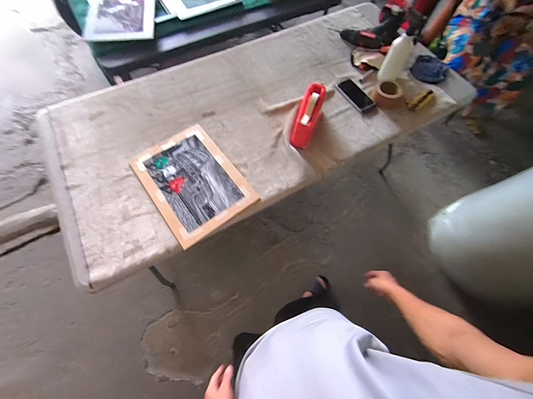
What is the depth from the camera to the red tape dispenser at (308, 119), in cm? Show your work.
Opposite edges: (320, 83), (296, 149)
True size parallel to the image plane ≈ 24.3 cm
Apparent size = √((320 − 296)² + (149 − 83)²) = 70 px
Focal length ≈ 240 px
Distance = focal length × true size / apparent size = 240 × 24.3 / 70 = 83.3 cm
